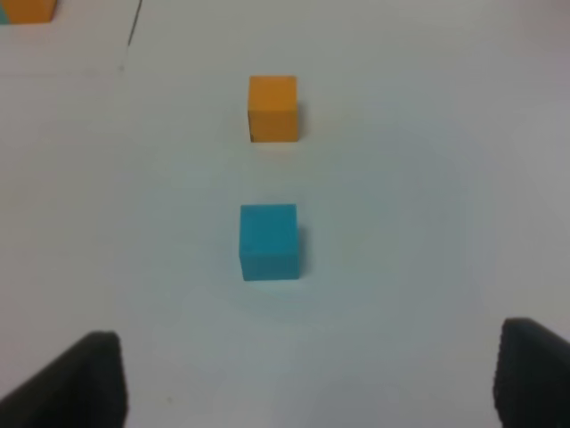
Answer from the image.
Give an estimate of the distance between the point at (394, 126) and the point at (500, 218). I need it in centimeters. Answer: 12.8 centimeters
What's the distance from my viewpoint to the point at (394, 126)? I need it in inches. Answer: 19.7 inches
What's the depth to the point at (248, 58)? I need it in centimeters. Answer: 55.6 centimeters
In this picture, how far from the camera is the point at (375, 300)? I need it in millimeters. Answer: 396 millimeters
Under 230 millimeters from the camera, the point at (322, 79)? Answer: no
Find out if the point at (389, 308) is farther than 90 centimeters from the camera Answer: no
